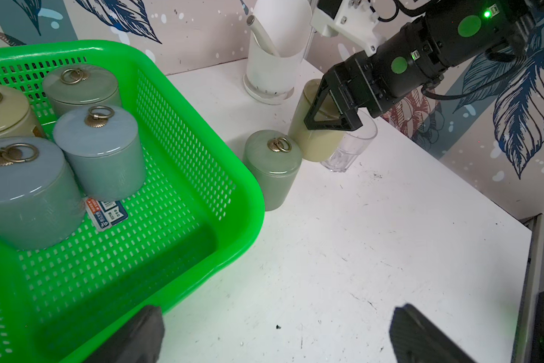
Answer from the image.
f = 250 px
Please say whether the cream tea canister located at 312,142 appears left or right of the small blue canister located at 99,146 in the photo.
right

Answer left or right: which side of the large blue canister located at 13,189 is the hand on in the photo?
right

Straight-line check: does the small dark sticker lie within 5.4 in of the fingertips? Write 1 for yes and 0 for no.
0

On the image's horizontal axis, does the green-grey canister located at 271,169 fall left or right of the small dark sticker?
right

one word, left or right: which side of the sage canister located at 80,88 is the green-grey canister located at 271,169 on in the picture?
right

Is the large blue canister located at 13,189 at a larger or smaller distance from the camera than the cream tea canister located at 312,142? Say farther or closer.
closer

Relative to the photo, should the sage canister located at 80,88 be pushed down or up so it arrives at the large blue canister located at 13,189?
down

